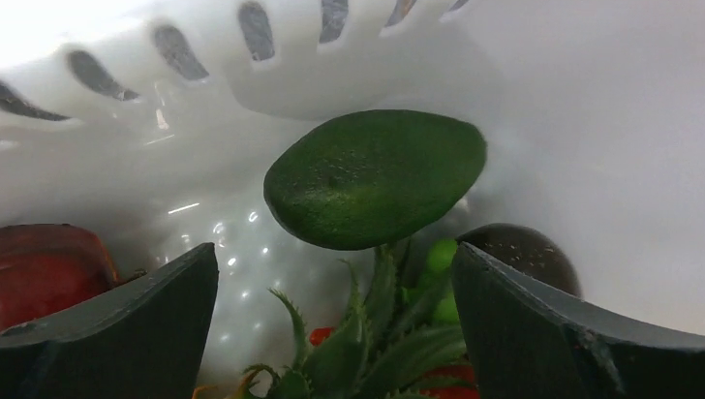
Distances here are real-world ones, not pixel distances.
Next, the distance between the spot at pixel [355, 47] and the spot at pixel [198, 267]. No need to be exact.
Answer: Approx. 132 mm.
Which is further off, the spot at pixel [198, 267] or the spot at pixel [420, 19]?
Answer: The spot at pixel [420, 19].
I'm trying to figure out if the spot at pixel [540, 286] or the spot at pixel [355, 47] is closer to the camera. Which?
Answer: The spot at pixel [540, 286].
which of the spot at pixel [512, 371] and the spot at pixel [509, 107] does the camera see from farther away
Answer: The spot at pixel [509, 107].
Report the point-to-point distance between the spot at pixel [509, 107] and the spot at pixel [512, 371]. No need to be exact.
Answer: Approx. 157 mm.
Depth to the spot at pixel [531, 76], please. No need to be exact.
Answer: Approx. 221 mm.
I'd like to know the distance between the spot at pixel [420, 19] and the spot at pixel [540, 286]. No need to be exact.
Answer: Approx. 151 mm.
